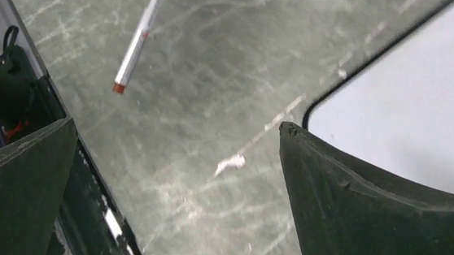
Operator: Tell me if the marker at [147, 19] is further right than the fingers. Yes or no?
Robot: no
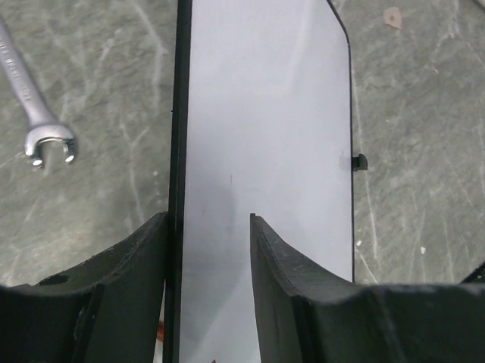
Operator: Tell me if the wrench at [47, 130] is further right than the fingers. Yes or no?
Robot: no
